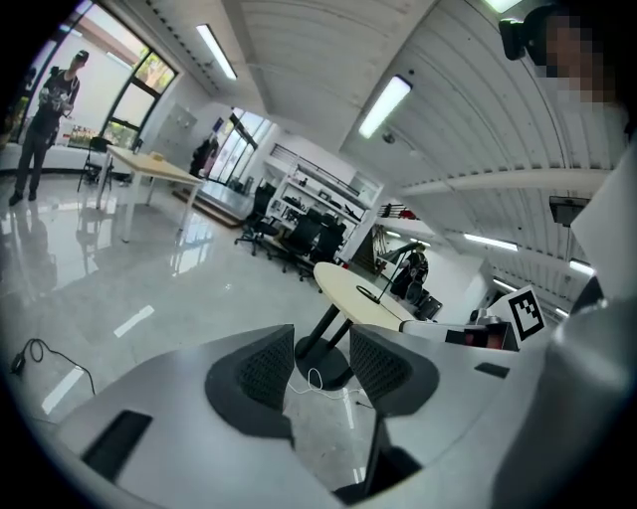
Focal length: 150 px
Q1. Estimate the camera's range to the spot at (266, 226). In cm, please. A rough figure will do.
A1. 251

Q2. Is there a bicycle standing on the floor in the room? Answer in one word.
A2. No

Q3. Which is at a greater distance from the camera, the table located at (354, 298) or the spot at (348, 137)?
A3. spot at (348, 137)

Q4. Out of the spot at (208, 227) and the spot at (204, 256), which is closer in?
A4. spot at (204, 256)

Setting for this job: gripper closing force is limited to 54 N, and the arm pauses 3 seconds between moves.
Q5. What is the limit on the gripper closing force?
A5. The gripper closing force is limited to 54 N.

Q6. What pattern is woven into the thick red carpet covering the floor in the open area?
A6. There is no red carpet there; the floor is shiny, pale and hard.

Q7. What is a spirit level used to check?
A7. Whether a surface is level or plumb

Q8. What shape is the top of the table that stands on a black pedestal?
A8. Rounded, like an oval

